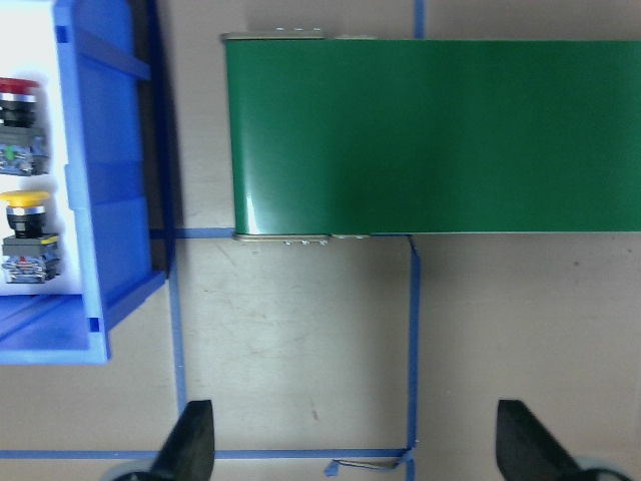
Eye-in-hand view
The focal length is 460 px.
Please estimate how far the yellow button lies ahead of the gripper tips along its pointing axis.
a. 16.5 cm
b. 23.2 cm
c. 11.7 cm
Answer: b
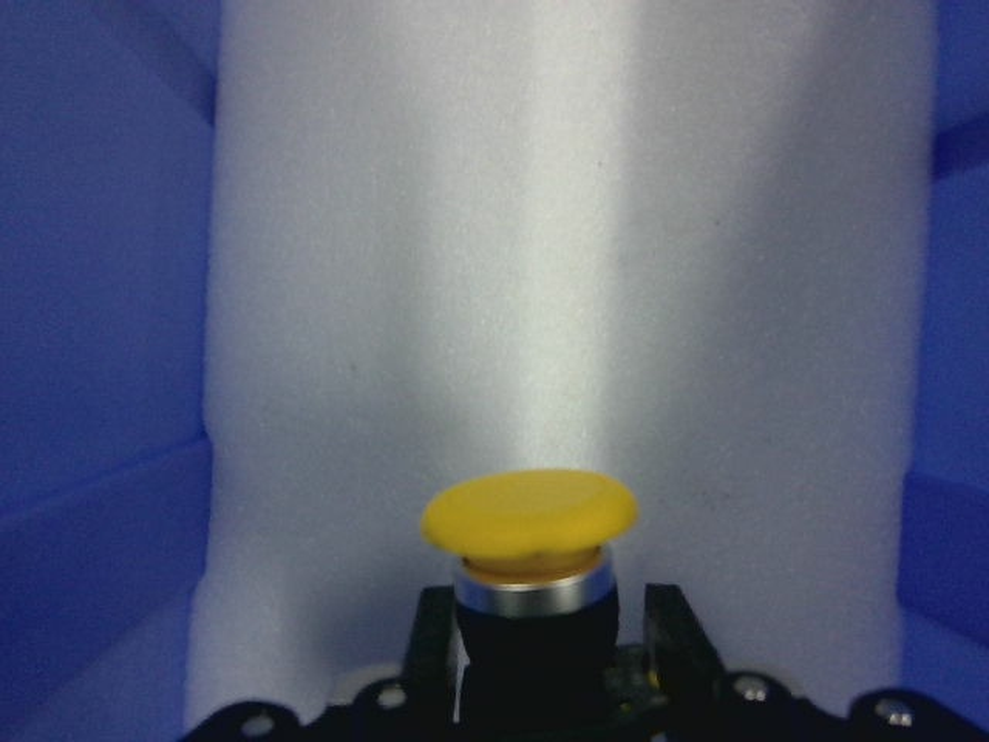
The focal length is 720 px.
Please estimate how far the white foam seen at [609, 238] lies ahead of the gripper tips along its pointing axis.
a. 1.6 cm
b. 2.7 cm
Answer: b
